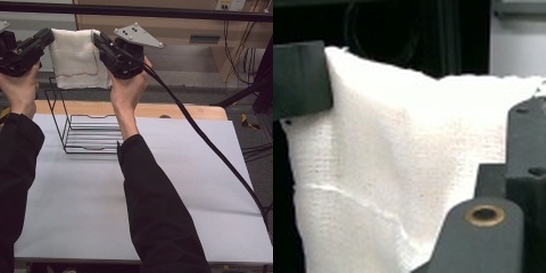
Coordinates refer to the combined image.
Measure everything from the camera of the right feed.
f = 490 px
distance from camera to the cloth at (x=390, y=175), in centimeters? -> 16.8 cm
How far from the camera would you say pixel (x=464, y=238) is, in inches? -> 2.5 in
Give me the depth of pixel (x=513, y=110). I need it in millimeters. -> 97 mm
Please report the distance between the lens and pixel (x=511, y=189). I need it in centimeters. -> 7.6 cm
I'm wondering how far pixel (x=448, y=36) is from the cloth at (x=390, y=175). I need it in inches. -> 49.3 in
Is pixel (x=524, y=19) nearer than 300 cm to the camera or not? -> yep
